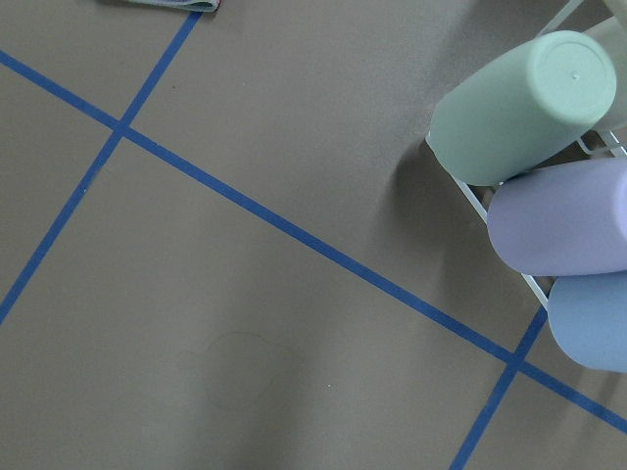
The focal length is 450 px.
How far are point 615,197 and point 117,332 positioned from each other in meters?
0.375

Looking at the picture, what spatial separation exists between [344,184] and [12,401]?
342 mm

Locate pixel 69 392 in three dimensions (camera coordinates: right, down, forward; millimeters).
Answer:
(-210, 136, 386)

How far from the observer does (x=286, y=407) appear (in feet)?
1.245

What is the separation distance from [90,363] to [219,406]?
0.118 m

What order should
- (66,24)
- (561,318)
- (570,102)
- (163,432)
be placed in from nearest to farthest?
(570,102) < (561,318) < (163,432) < (66,24)

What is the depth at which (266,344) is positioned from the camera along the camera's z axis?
0.384 metres

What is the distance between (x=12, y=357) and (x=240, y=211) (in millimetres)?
235

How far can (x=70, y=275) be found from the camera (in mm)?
395

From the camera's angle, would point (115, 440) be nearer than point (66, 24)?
Yes

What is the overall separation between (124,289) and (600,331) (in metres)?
0.360

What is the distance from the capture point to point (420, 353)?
38.0cm

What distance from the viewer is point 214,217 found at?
395mm

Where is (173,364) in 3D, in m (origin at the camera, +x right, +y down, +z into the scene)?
(-0.119, 0.112, 0.385)

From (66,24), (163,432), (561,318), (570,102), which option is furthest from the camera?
(66,24)

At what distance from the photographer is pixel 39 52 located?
0.414 m

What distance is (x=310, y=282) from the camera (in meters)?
0.388

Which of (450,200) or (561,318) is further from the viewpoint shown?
(450,200)

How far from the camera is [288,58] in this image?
406 millimetres

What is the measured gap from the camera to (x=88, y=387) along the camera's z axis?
386 mm

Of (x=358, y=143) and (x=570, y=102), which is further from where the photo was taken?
(x=358, y=143)

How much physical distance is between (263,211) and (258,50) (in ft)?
0.480

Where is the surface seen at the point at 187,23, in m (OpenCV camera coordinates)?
(-0.115, -0.192, 0.412)
